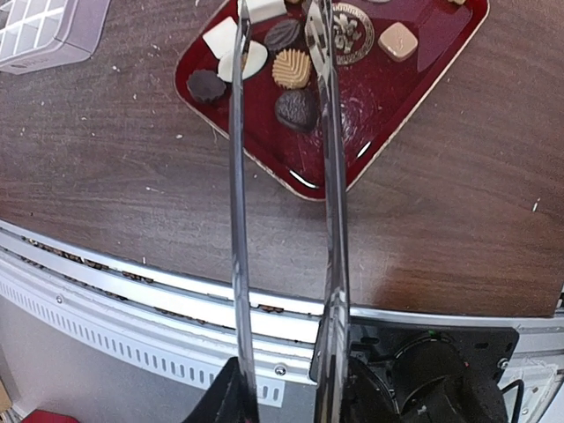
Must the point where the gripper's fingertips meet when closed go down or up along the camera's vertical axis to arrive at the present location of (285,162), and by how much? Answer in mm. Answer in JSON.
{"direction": "up", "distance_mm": 90}

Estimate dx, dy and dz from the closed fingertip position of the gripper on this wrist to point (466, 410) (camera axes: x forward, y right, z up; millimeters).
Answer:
(21, 94, -52)

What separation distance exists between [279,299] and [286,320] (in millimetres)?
21

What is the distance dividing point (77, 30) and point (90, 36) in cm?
2.0

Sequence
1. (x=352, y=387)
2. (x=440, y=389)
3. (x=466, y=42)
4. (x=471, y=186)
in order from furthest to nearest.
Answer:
(x=471, y=186) > (x=466, y=42) > (x=440, y=389) > (x=352, y=387)

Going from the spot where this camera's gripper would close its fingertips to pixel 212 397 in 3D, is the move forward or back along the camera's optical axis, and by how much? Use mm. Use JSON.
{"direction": "back", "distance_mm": 26}

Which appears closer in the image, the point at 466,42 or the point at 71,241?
the point at 466,42

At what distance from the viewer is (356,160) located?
0.215 m

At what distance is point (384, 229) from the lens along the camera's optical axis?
8.84 inches

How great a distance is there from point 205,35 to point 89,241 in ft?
0.762

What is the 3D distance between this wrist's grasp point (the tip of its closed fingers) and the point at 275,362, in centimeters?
18.1

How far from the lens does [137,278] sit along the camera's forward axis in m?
0.267

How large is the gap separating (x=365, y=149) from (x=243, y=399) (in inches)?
7.26

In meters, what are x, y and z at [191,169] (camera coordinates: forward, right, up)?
(0.239, -0.079, 0.033)

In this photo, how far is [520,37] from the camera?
0.181 meters

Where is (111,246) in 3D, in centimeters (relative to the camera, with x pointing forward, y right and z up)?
(26.3, -17.5, -3.7)

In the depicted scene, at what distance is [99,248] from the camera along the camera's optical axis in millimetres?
266

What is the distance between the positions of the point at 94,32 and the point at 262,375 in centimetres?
38.2

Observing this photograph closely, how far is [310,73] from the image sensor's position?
201mm

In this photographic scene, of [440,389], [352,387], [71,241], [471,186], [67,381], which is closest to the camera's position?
[352,387]

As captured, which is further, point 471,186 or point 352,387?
point 471,186

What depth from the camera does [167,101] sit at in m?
0.234

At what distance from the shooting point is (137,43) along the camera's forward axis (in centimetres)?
23.0

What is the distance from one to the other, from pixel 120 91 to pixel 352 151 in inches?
8.61

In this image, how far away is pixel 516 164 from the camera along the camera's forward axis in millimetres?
200

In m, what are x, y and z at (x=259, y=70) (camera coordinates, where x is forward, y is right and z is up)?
(0.215, -0.021, 0.108)

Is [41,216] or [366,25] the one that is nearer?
[366,25]
